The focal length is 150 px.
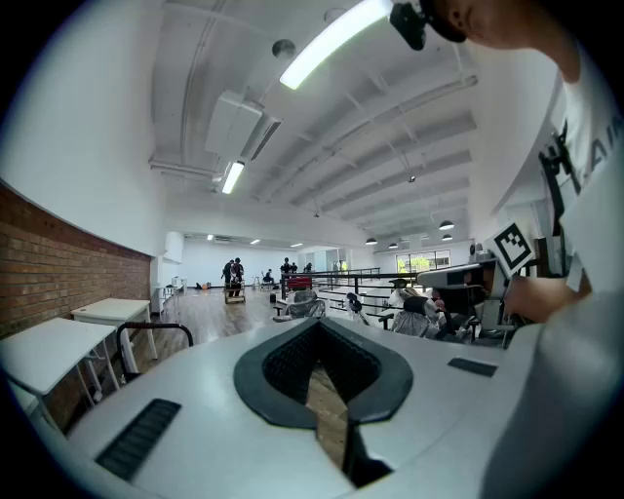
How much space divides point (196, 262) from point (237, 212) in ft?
10.432

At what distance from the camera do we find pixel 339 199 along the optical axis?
197.61 inches

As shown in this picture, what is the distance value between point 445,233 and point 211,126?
7.480 metres

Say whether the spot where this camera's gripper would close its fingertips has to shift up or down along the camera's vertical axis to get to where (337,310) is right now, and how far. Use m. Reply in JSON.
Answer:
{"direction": "down", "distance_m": 1.333}

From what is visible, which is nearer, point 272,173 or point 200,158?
point 200,158

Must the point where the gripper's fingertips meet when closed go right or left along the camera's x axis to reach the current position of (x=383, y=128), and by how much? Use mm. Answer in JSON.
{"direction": "right", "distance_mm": 1268}

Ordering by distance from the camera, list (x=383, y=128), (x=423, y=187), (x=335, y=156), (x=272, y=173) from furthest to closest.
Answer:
(x=423, y=187)
(x=272, y=173)
(x=335, y=156)
(x=383, y=128)

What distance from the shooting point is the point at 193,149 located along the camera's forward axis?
1899 millimetres

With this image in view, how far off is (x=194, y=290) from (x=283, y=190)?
5321 millimetres

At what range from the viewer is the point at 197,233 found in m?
3.149

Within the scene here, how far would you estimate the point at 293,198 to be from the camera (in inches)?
186.79

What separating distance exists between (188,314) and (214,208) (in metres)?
2.822

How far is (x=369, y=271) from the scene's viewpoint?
17.875 ft

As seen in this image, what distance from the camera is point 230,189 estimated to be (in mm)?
2699

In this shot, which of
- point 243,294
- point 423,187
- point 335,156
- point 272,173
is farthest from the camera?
point 243,294

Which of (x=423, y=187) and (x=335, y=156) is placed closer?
(x=335, y=156)

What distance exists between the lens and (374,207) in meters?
5.249

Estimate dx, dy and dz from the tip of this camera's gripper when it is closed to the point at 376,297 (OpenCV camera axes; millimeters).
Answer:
(1259, 962, 2700)

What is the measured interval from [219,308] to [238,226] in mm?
2382

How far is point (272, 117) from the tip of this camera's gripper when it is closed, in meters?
1.982

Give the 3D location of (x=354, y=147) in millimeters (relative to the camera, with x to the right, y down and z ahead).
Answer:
(830, -2131, 2700)

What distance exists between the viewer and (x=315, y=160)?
277.1cm

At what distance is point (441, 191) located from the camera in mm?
3627

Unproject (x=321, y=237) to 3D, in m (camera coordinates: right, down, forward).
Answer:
(0.248, -0.439, 5.792)

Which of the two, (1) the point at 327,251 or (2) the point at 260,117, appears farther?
(1) the point at 327,251

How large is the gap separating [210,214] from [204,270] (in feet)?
9.803

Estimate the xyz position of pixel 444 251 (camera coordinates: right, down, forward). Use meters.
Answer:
(5.139, 0.142, 4.765)
